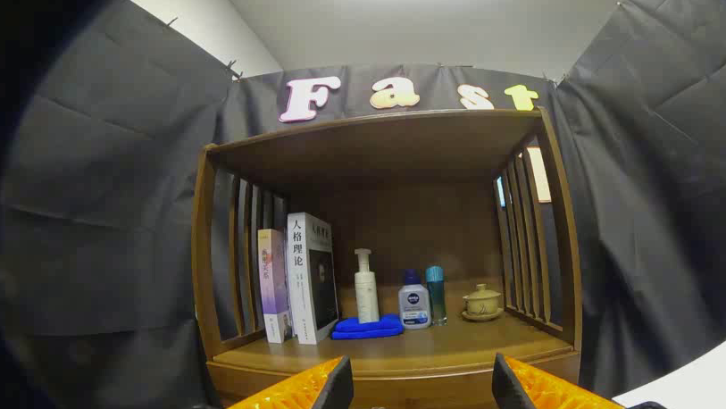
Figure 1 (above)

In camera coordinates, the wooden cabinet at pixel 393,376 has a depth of 29.3 cm.
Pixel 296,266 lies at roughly 50.7 cm from the camera.
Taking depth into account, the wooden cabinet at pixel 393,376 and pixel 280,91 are 176.6 cm apart.
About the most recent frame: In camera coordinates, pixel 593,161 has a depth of 105.5 cm.
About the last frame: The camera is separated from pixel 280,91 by 161.9 cm.
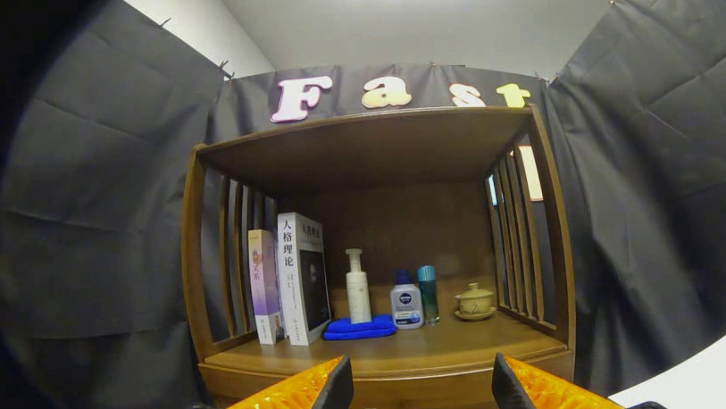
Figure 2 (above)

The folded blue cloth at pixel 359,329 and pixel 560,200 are 41.8 cm apart.
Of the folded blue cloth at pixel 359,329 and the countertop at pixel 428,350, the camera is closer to the countertop.
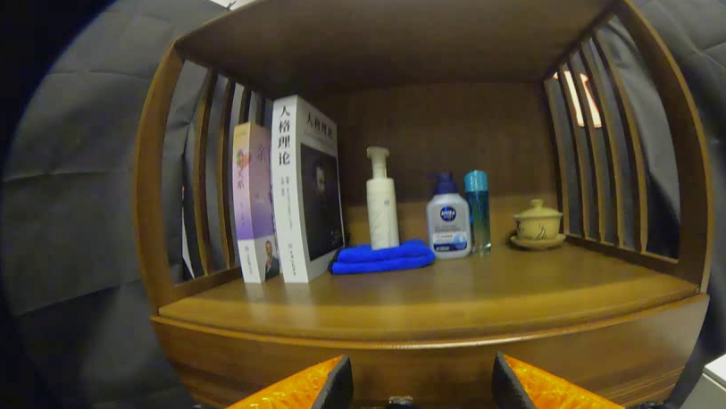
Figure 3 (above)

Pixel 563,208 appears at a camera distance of 42.6 cm.
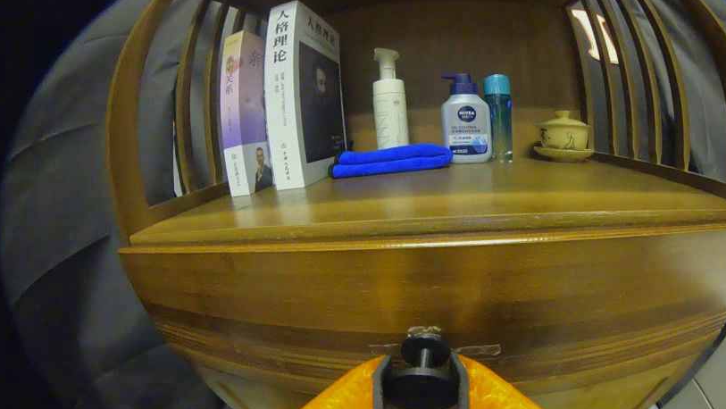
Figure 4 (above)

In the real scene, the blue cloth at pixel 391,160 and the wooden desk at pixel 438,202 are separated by 17.0 cm, point to point.
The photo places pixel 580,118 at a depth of 37.7 cm.
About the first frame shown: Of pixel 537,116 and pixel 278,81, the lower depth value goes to pixel 537,116.
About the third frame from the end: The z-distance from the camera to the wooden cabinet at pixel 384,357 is 36.3 cm.
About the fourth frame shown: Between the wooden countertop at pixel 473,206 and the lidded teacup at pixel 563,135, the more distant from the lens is the lidded teacup.
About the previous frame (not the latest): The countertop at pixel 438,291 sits 25.2 cm from the camera.
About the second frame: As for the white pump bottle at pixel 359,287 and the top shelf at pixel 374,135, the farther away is the white pump bottle.
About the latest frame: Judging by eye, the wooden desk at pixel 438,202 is 16.6 cm from the camera.
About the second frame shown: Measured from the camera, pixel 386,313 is 64.6 cm away.
